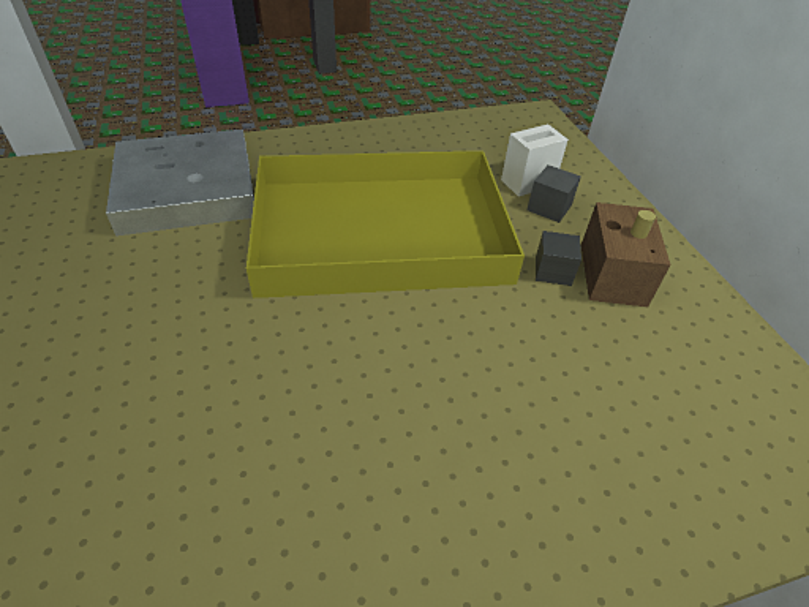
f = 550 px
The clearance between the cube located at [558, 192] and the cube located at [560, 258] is 7.9 centimetres.
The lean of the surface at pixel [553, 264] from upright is 1°.
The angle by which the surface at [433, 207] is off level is 0°.
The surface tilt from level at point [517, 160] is 90°.
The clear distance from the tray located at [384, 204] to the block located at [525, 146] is 3.3 centimetres.
